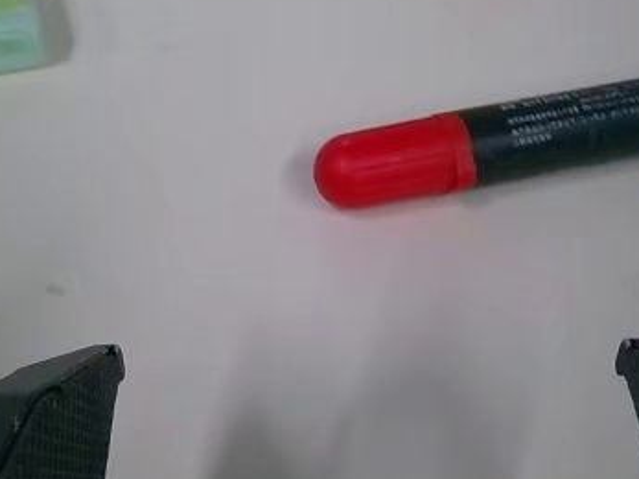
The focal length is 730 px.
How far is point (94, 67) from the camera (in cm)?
19.4
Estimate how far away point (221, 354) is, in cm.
14.3
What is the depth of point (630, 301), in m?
0.153
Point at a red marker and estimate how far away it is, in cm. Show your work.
Location: (514, 140)
Edge pixels: (558, 94), (571, 163)
Apparent span = sqrt((571 - 558)^2 + (163 - 94)^2) = 70 px
Physical span: about 1.7 cm
Depth = focal length * physical span / apparent span = 730 * 1.7 / 70 = 17.7 cm
